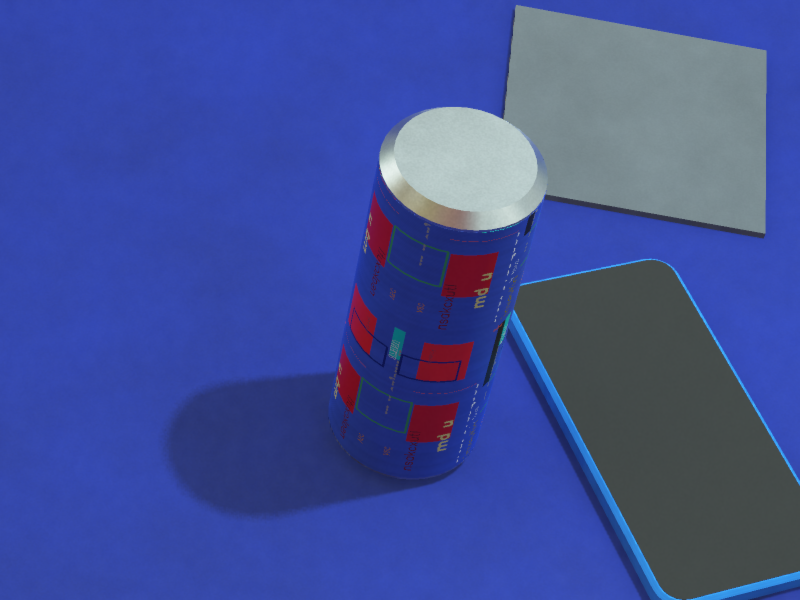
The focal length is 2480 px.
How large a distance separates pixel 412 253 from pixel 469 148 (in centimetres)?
3.7

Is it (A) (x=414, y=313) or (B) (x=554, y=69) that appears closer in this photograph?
(A) (x=414, y=313)

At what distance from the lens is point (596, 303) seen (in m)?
0.905

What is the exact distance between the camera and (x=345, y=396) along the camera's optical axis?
83.3 cm

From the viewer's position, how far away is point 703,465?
862 millimetres

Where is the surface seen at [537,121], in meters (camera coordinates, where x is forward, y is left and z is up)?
(0.971, -0.054, 0.070)

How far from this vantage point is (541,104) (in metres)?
0.978

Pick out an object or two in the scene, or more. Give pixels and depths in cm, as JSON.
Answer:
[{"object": "tile", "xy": [642, 119], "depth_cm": 98.1}]

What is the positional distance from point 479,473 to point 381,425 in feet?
0.159

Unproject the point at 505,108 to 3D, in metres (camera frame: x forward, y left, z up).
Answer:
(0.974, -0.041, 0.075)

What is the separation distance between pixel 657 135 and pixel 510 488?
0.190 m

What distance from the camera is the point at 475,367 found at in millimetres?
807

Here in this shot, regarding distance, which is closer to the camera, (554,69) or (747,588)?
(747,588)

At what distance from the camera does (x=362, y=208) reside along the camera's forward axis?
0.930 m

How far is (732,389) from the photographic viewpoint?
2.910 ft

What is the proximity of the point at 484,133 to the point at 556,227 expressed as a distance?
17.0 cm

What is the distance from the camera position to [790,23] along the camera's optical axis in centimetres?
103.7

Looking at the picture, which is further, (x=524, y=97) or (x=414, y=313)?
(x=524, y=97)
